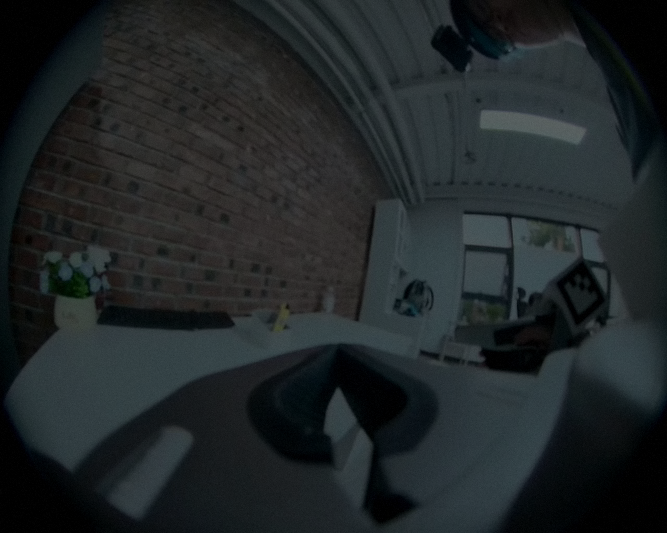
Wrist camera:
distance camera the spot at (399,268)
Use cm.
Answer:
162 centimetres
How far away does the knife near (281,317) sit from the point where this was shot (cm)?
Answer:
49 centimetres
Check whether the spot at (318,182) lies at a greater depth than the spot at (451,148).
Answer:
no
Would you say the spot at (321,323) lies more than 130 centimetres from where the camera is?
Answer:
no
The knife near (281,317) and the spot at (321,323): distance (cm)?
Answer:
35 centimetres
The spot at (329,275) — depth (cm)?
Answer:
113 centimetres
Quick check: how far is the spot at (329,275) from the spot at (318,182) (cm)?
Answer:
64 centimetres
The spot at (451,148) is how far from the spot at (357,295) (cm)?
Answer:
227 centimetres
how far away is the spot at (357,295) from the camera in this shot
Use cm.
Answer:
154 centimetres
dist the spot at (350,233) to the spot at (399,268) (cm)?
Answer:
70 centimetres
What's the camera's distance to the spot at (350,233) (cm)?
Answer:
132 centimetres
